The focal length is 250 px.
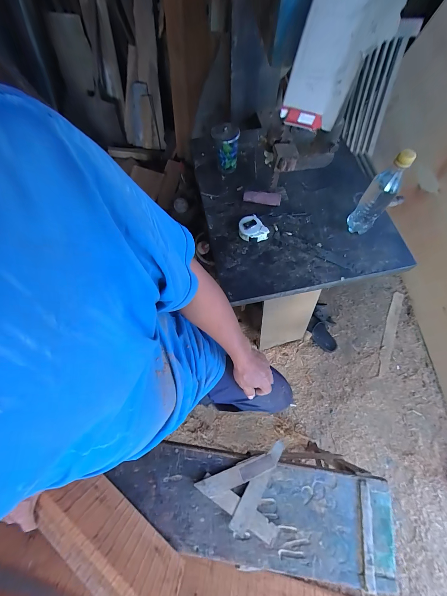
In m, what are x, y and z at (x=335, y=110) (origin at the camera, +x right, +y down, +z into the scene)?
(0.175, -0.292, 0.396)

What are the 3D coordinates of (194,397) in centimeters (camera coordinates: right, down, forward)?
(-6.3, 21.6, 55.2)

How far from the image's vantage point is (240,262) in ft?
2.123

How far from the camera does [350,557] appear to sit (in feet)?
2.368

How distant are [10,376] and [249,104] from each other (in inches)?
42.67

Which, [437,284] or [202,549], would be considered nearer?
[202,549]

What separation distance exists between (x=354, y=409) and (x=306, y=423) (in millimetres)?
266

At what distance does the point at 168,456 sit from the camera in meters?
0.805

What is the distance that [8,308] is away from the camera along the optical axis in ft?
0.440

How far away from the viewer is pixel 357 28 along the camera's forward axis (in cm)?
33.4

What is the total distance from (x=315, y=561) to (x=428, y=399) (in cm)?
104.0

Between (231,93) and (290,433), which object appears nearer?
(231,93)

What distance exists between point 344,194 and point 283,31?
0.477 metres

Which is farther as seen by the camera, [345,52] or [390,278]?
[390,278]

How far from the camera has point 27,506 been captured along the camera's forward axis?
1.800 ft

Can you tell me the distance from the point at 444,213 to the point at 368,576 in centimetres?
164.9

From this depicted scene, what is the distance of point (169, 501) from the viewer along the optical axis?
76.1cm

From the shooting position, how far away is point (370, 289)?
1568 mm

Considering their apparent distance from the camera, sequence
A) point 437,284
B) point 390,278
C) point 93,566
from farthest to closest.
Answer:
point 390,278, point 437,284, point 93,566

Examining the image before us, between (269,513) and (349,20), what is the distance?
108.3 centimetres

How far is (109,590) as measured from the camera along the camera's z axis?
53.3cm

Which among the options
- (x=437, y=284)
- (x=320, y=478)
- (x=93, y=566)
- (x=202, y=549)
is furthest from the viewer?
(x=437, y=284)

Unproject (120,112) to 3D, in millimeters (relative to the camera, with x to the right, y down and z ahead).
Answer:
(-913, -1643, 2255)
